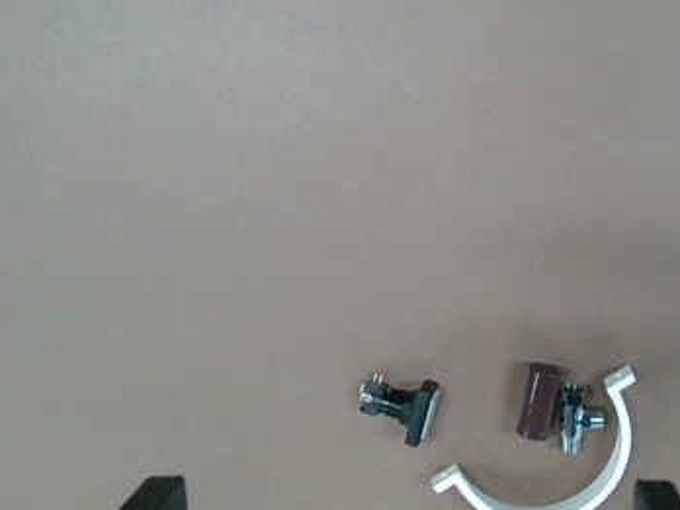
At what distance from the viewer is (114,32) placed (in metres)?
0.654

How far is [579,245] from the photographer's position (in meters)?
0.621

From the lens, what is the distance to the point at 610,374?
2.078ft

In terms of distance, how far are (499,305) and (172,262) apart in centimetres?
28.3

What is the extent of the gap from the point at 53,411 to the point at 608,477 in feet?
1.618

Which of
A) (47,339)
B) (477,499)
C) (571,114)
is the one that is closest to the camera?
(571,114)

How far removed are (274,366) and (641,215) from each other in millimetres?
342

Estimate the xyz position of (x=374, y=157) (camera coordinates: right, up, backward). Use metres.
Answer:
(0.030, 0.082, -0.636)

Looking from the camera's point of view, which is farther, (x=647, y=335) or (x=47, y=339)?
(x=47, y=339)

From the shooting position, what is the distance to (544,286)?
0.631 meters

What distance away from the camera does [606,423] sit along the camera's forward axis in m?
0.638

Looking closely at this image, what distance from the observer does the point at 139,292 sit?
689mm

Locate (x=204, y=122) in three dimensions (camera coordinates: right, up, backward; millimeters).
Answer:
(-111, 111, -654)

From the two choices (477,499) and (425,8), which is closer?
(425,8)

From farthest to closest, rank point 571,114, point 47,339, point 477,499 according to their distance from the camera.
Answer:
point 47,339
point 477,499
point 571,114

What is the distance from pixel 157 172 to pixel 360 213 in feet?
0.574

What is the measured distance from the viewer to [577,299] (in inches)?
24.74

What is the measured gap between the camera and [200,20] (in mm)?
640

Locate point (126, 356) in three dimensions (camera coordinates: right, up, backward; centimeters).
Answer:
(-18.4, -8.8, -70.0)

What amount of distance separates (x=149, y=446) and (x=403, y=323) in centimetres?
25.5

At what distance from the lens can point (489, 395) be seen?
655mm

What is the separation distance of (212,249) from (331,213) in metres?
0.107

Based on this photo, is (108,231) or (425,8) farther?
(108,231)
